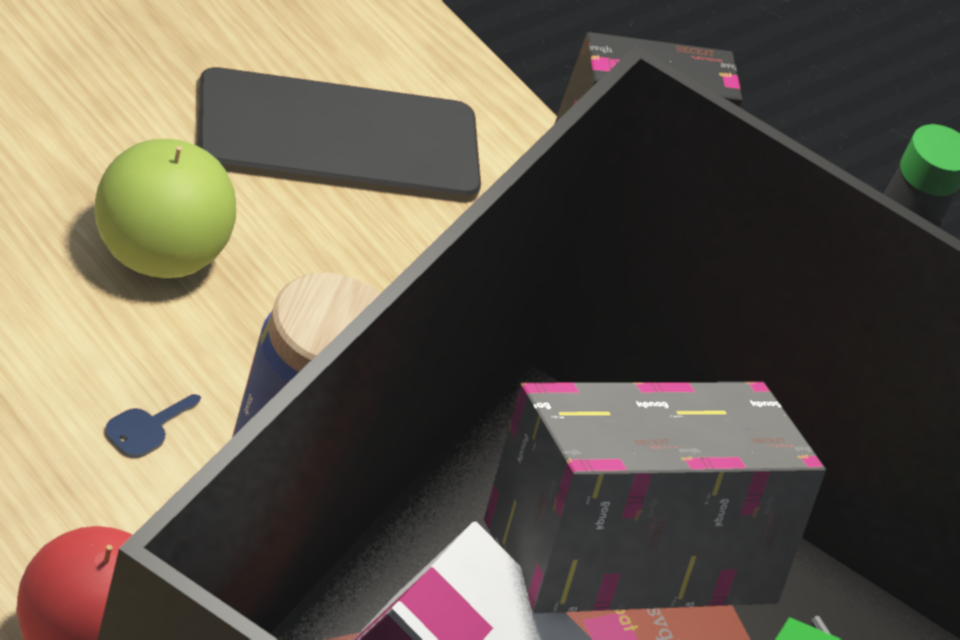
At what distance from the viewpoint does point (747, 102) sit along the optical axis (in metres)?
2.756

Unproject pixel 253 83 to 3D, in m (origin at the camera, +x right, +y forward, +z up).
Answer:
(-0.126, 1.478, 0.132)

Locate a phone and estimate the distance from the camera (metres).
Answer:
(339, 134), 1.467 metres

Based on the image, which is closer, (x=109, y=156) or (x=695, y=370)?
(x=695, y=370)

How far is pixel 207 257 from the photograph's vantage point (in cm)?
134.9

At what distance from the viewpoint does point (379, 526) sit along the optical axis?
1.294 metres

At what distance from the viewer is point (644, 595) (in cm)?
115.1

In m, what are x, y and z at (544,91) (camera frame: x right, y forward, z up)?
(0.066, 2.689, 0.232)

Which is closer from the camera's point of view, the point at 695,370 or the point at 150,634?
the point at 150,634

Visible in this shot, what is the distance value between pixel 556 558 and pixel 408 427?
0.151m

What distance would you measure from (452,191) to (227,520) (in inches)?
17.14

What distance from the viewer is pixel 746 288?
1283 millimetres

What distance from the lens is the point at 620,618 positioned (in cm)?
127.3

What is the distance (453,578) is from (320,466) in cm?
7.7

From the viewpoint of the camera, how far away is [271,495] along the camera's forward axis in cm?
109.8

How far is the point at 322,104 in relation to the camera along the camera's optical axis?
4.855 feet

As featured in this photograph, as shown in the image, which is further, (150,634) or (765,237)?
(765,237)

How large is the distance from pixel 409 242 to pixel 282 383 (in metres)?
0.255
